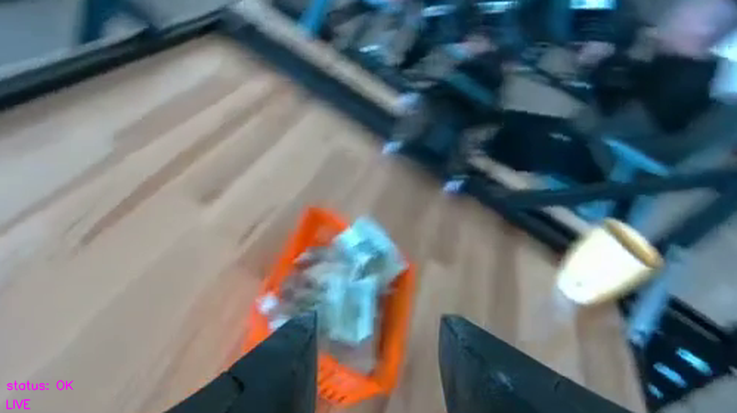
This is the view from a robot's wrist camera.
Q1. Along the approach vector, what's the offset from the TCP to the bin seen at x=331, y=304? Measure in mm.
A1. around 233 millimetres

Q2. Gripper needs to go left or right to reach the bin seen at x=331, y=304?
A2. left

